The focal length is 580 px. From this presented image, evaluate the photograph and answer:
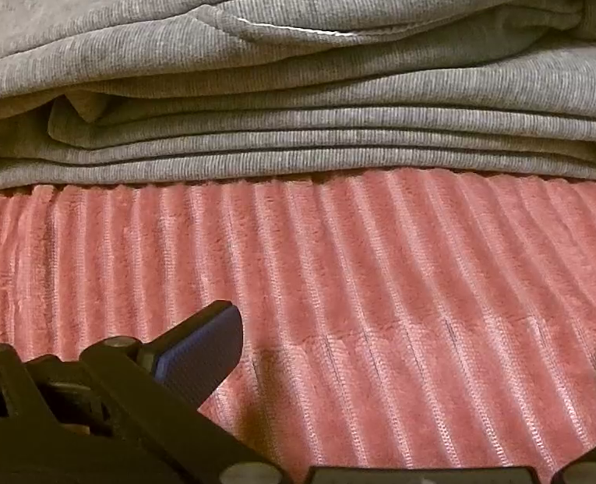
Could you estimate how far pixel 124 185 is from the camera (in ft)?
0.825

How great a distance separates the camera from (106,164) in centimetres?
25.0

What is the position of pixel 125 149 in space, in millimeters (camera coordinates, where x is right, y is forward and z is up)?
(-76, 246, 38)

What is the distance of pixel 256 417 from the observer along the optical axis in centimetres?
19.3

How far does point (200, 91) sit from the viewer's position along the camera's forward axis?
230 mm

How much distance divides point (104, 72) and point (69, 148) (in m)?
0.047

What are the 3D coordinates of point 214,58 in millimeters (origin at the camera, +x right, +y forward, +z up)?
(-33, 212, 68)

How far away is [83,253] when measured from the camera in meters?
0.238

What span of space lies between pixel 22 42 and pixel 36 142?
4.6 cm

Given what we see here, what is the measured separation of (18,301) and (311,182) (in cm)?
13.8

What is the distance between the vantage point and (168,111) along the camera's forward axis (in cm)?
24.2

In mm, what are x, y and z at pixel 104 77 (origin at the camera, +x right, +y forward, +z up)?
(-81, 223, 63)

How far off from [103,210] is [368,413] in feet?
0.463

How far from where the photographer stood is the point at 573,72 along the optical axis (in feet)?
0.710

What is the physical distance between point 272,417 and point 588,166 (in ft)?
0.534

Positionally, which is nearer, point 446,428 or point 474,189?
point 446,428

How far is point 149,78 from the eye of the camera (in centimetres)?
23.0

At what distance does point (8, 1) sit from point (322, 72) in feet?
0.713

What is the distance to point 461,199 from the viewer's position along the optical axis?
22.6cm

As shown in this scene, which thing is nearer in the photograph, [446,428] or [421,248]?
[446,428]
